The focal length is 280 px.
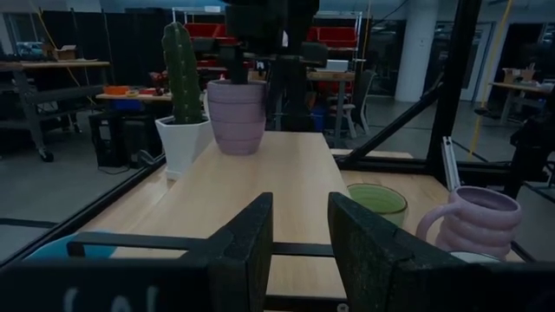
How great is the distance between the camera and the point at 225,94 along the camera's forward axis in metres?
0.380

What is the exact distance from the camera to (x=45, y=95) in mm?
3349

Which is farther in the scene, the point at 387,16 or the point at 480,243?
the point at 387,16

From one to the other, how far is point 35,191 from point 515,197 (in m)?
3.495

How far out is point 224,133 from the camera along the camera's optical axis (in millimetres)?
405

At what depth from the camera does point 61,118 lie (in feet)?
12.484

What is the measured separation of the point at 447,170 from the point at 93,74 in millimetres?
4531

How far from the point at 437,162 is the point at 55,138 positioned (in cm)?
502.5

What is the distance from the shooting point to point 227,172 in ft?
1.137

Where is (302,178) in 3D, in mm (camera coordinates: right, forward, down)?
(27, 336, 24)

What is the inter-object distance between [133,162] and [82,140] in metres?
1.541

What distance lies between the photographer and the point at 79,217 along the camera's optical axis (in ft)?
1.627

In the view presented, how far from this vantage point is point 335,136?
286.3cm

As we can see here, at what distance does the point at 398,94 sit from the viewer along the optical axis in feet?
16.813

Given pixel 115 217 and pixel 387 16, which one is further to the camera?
pixel 387 16

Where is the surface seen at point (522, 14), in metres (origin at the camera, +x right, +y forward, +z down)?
(3.666, 4.202, -2.181)

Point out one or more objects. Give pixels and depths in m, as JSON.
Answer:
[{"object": "purple mug", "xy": [236, 117], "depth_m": 0.391}, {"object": "white pot", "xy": [183, 130], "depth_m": 0.626}]

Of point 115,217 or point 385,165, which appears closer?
point 115,217
